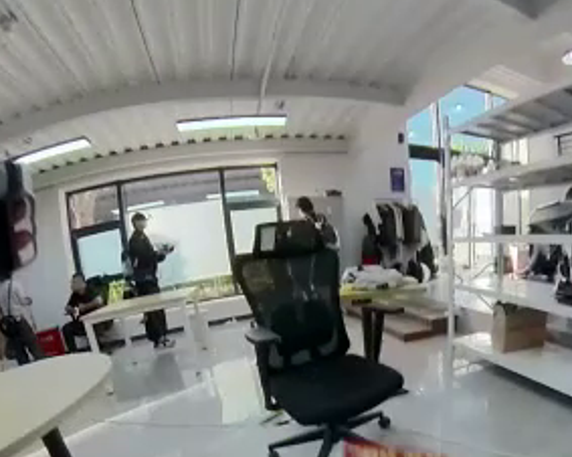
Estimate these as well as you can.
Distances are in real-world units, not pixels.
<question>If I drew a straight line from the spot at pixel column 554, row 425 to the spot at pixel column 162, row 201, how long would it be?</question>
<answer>roughly 5.95 m</answer>
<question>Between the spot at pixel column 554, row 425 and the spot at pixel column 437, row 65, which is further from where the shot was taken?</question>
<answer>the spot at pixel column 437, row 65</answer>
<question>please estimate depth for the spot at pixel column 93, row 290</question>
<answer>roughly 4.60 m</answer>
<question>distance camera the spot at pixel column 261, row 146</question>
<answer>roughly 5.57 m</answer>
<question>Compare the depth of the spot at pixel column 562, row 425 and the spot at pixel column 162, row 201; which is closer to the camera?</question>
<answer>the spot at pixel column 562, row 425</answer>
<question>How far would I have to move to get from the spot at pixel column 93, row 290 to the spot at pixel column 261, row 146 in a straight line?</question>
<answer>roughly 3.46 m</answer>
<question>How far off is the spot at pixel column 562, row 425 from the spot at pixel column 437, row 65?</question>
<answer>roughly 3.61 m</answer>
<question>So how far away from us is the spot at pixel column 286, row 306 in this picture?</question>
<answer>roughly 1.47 m</answer>
